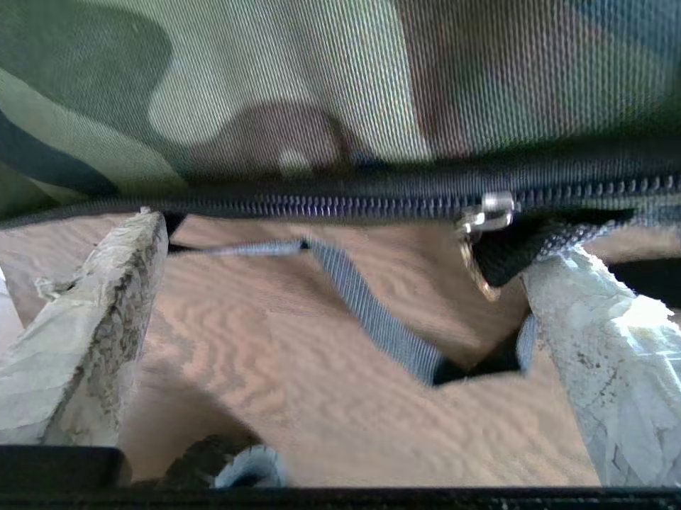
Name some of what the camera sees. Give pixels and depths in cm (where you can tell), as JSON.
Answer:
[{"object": "strap", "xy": [379, 319], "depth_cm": 31.5}, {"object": "zipper", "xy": [489, 213]}]

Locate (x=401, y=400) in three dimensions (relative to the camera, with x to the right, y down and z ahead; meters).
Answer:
(0.044, 0.106, 0.336)

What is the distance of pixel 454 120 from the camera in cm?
9.3

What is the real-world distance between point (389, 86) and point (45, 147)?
0.116m

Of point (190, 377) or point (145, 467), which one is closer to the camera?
point (190, 377)

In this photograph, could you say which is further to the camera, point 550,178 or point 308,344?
point 308,344

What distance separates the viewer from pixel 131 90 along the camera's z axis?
0.391 ft

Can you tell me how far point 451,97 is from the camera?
3.56 inches

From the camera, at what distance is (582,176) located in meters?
0.091

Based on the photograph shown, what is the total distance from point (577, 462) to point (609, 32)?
0.288 m

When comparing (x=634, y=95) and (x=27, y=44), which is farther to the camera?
(x=27, y=44)

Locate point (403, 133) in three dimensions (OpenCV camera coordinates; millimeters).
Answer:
(13, -26, 98)

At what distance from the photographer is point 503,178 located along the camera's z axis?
9.4 centimetres

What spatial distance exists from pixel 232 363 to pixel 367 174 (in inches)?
13.53

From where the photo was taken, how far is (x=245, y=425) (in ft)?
1.446

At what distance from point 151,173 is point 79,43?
3.9cm

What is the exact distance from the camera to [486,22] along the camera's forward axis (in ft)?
0.268

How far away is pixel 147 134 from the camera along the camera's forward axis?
0.407 ft
